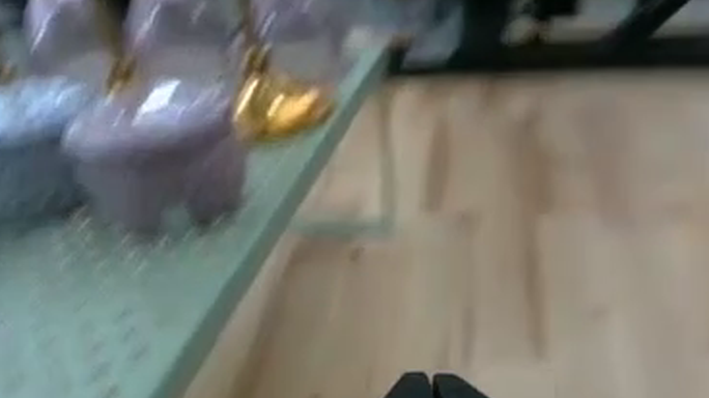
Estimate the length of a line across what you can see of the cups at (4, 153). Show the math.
True span ≈ 5.4 cm
Endpoints: (1, 223), (8, 88)
Span in the image = √((8 − 1)² + (223 − 88)²) = 135 px
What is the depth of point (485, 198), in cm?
46.7
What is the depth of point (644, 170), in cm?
47.2
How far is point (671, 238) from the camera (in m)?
0.407
